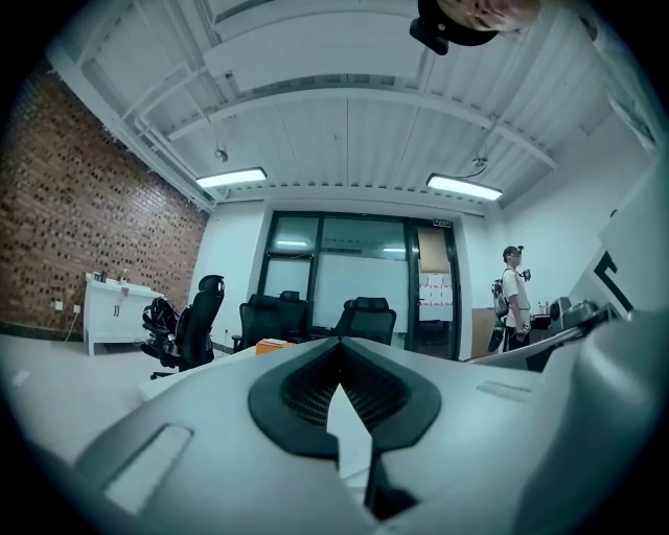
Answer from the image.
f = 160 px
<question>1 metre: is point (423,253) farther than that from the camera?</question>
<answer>Yes</answer>
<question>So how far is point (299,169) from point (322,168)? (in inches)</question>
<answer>Approximately 13.9 inches</answer>
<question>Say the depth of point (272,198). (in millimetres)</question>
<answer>Approximately 2504 millimetres</answer>
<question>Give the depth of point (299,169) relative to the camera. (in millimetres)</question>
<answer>Approximately 2136 millimetres</answer>
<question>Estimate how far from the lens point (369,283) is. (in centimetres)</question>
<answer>Approximately 247.8 centimetres</answer>
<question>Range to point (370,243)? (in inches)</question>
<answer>Approximately 104.2 inches</answer>
